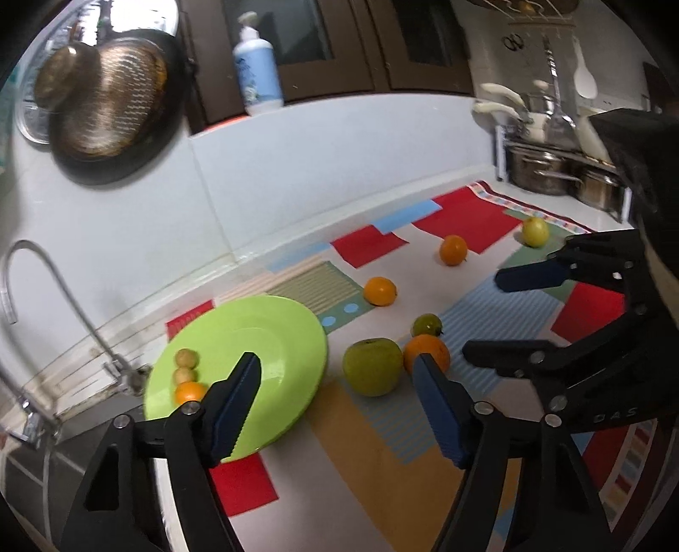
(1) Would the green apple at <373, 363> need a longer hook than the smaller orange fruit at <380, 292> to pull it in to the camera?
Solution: no
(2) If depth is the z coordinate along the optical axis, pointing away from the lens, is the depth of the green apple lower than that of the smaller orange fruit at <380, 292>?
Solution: yes
